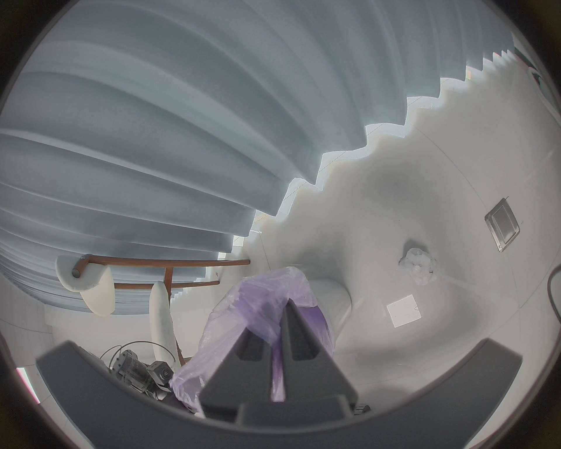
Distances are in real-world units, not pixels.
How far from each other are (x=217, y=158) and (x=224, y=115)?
145 mm

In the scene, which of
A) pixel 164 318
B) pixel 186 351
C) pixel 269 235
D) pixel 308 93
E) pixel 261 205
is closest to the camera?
pixel 308 93

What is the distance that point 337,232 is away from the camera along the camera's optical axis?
19.50 inches

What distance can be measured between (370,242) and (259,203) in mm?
398

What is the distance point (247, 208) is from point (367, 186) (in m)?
0.493

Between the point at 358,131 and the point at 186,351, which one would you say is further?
the point at 186,351

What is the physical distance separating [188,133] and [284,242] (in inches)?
19.83

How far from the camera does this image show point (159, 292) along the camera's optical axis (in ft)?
1.301

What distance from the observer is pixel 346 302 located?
15.61 inches

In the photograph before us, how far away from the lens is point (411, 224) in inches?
13.77

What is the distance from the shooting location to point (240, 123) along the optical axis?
277 millimetres

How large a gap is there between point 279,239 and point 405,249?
0.467 metres

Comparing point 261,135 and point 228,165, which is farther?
point 228,165

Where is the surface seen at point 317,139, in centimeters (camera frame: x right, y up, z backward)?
(12.4, 27.8, -45.1)

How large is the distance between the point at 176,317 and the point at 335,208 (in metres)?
2.000

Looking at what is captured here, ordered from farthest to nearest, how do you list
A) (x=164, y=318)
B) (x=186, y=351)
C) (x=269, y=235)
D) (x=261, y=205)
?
1. (x=186, y=351)
2. (x=269, y=235)
3. (x=261, y=205)
4. (x=164, y=318)

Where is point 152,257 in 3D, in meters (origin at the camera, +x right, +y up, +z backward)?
(-0.613, -0.154, -0.585)

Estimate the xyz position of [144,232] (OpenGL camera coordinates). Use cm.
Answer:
(-52.8, -3.1, -46.6)

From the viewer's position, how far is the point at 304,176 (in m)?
0.489

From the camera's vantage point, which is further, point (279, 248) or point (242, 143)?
point (279, 248)

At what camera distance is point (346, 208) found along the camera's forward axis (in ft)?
1.599

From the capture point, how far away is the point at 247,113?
274 mm

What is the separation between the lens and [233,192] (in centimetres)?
45.7
